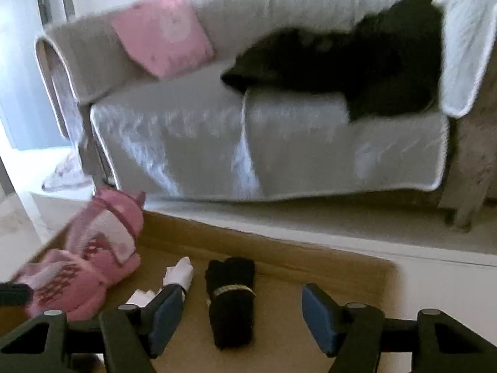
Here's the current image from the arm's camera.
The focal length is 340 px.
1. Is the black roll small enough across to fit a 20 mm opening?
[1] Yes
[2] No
2
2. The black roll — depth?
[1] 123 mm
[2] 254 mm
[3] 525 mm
2
